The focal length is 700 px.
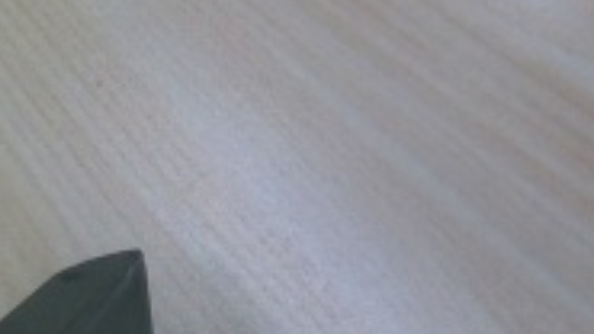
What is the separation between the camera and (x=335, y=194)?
0.154 metres

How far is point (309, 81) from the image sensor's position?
0.174m

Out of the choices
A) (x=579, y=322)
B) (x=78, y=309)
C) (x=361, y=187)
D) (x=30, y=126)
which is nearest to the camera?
(x=78, y=309)

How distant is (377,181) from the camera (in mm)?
154

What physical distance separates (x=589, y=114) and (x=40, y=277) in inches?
4.99

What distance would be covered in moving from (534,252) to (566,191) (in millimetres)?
18

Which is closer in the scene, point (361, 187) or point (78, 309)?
point (78, 309)

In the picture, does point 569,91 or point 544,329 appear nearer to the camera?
point 544,329

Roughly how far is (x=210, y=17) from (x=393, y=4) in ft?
0.157

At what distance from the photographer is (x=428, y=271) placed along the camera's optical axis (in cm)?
14.0

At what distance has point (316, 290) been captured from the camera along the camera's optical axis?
14.0 cm

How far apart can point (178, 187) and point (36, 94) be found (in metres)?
0.048

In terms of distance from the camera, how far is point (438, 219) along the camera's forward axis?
147mm

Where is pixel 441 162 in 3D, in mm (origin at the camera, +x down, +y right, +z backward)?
(-1, 33, -156)

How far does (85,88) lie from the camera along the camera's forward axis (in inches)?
7.08

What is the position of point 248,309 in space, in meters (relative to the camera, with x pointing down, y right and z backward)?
(0.029, -0.009, -0.139)

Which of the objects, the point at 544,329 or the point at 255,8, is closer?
the point at 544,329

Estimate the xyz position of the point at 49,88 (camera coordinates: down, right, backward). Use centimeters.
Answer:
(-1.9, -6.0, -18.1)

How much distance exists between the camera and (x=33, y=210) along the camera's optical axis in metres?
0.160

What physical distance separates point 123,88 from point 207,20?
2.9 centimetres

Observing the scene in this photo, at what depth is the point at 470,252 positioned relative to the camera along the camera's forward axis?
0.141m

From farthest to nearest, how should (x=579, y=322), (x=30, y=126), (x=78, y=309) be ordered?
(x=30, y=126), (x=579, y=322), (x=78, y=309)
